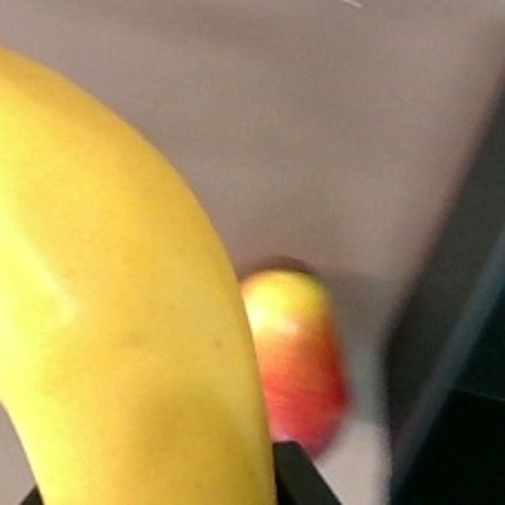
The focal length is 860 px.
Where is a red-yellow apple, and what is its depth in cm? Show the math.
Location: (286, 302)
Edge pixels: (280, 267), (318, 451)
Apparent size = √((318 - 280)² + (451 - 267)²) = 188 px
True size ≈ 10.2 cm
Depth = focal length · true size / apparent size = 860 · 10.2 / 188 = 46.7 cm
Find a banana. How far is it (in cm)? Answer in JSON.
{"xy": [65, 249], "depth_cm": 11.6}
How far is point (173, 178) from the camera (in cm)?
13.2
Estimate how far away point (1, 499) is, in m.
0.545
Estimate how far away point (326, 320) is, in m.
0.440
